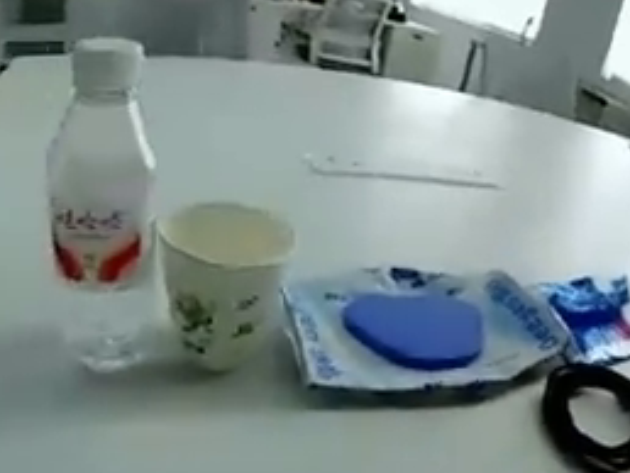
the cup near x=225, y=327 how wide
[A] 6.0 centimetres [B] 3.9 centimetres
A
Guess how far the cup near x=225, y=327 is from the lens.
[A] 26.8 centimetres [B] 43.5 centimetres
A
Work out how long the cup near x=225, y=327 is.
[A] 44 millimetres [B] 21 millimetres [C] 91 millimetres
C
